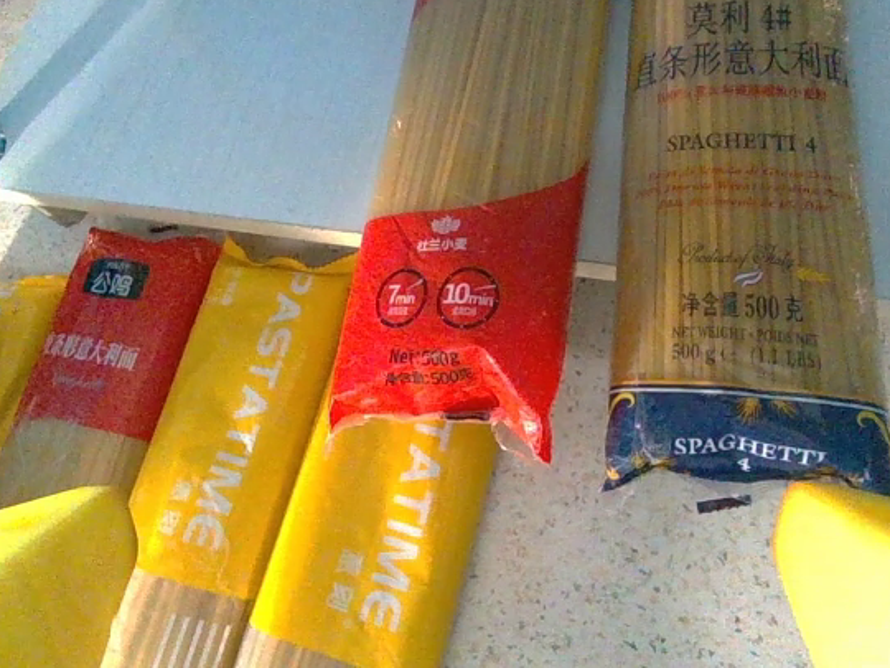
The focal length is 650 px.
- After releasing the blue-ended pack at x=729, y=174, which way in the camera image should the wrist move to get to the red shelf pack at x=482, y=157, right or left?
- Left.
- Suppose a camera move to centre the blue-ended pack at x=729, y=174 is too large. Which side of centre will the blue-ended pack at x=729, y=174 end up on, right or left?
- Left.
